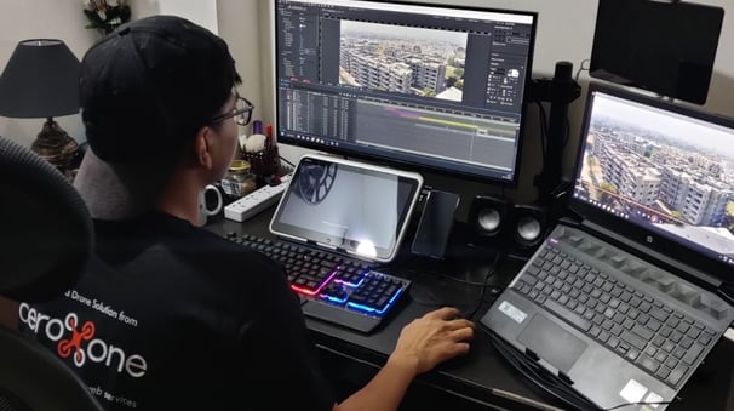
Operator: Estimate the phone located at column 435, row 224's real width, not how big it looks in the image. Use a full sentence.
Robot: The breadth of the phone located at column 435, row 224 is about 0.06 m.
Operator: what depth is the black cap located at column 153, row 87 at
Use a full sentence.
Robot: In this image, the depth of the black cap located at column 153, row 87 is roughly 1.53 m.
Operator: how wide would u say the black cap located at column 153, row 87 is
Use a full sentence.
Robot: The black cap located at column 153, row 87 has a width of 0.18 m.
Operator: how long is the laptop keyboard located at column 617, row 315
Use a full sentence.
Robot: End to end, the laptop keyboard located at column 617, row 315 spans about 0.32 m.
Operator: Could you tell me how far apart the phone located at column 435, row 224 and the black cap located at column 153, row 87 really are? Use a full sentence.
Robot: The distance of the phone located at column 435, row 224 from the black cap located at column 153, row 87 is about 0.74 m.
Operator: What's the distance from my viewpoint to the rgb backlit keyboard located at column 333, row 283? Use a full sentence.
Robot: Seen from the camera, the rgb backlit keyboard located at column 333, row 283 lies at a depth of 1.98 m.
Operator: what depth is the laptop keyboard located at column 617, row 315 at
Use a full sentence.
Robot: The laptop keyboard located at column 617, row 315 has a depth from the camera of 1.79 m.
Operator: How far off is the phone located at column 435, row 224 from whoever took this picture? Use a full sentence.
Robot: The distance between the lens and the phone located at column 435, row 224 is 2.10 m.
